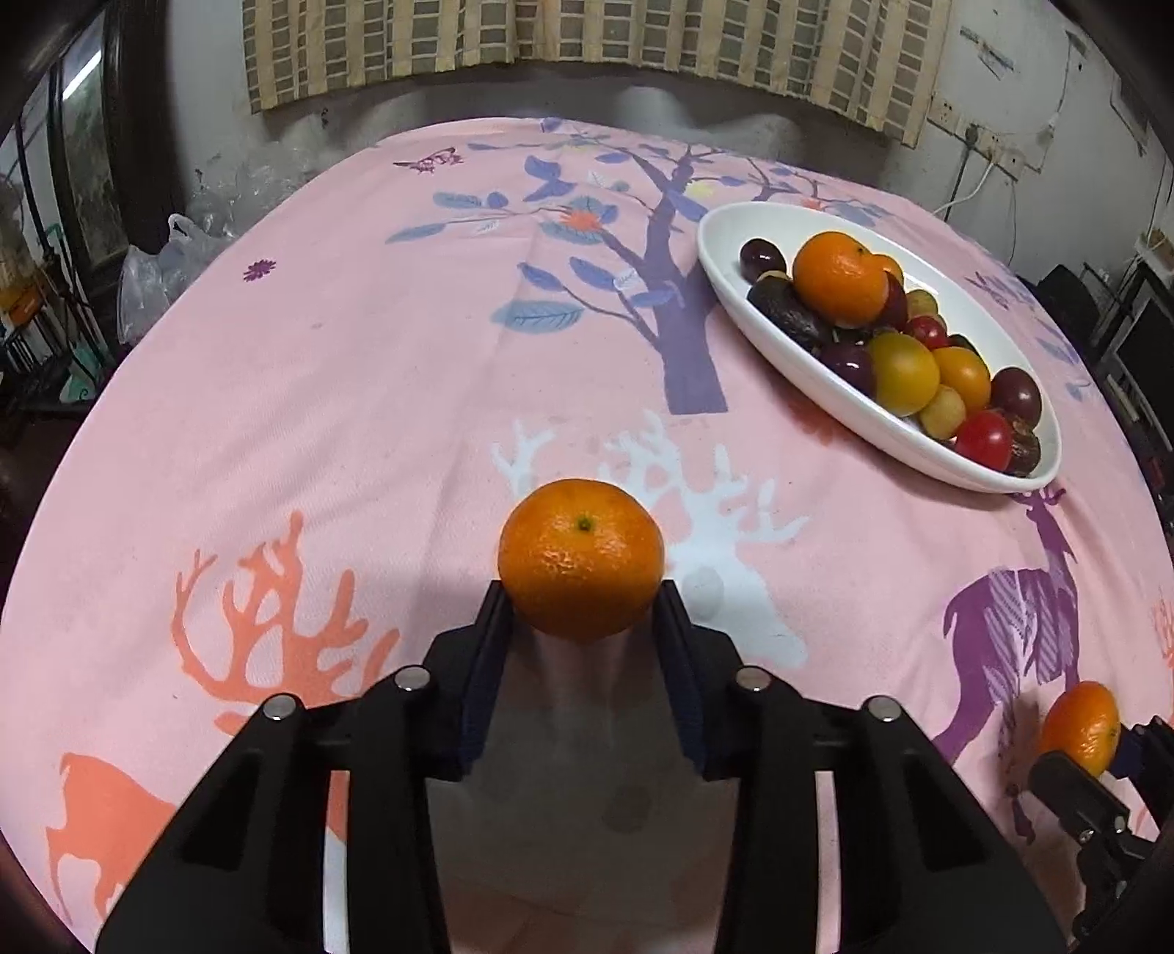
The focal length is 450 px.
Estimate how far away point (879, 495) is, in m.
0.149
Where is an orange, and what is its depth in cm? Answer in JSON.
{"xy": [582, 558], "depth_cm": 10.3}
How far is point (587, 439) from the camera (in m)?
0.161
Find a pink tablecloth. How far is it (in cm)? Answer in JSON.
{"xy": [353, 412], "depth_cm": 15.8}
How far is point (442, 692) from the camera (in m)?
0.076
